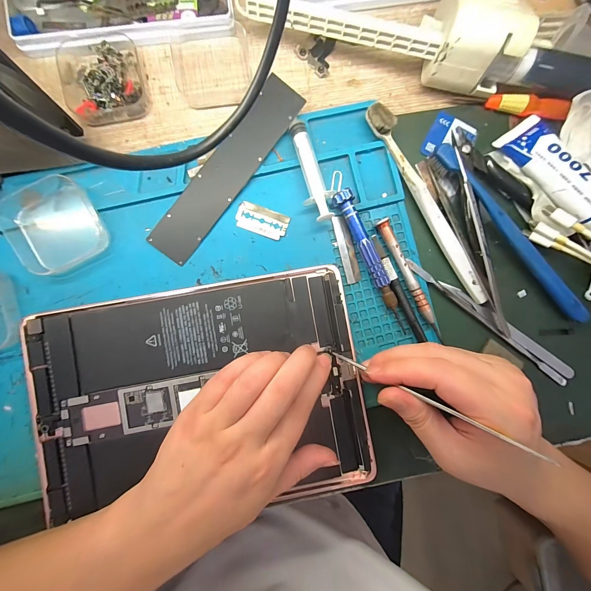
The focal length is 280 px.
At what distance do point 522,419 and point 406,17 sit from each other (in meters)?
0.333

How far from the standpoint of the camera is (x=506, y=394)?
156 mm

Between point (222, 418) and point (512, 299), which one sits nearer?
point (222, 418)

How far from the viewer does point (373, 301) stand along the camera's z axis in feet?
0.760

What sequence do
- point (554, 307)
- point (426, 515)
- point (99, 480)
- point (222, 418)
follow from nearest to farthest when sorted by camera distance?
point (222, 418), point (99, 480), point (554, 307), point (426, 515)

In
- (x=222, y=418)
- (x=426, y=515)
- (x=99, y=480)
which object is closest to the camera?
(x=222, y=418)

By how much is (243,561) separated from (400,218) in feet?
1.256

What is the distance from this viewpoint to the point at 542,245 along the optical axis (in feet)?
0.763

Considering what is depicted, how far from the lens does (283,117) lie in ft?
0.725

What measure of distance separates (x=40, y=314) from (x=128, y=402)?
0.097 metres

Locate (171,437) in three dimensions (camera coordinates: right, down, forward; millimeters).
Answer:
(-84, 96, 186)

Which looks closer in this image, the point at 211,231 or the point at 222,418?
the point at 222,418

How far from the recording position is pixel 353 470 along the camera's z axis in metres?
0.219

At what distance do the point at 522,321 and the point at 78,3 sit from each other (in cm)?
46.5

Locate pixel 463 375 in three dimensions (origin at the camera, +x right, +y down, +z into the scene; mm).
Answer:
(99, 48, 163)

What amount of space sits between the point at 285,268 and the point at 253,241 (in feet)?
0.113

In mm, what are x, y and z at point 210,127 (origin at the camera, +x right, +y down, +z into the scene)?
(-73, -144, 236)

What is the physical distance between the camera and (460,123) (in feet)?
0.792

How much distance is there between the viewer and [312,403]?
0.646 ft

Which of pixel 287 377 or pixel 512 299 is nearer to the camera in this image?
pixel 287 377

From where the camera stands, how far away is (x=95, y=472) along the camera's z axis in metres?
0.211

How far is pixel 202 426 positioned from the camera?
0.178 m

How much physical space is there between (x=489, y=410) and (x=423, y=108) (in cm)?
24.7
